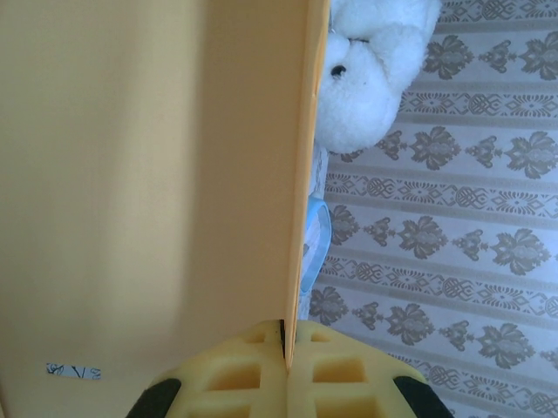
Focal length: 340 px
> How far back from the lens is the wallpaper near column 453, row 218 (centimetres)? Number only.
52.1
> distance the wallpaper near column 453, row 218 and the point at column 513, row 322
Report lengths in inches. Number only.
6.8
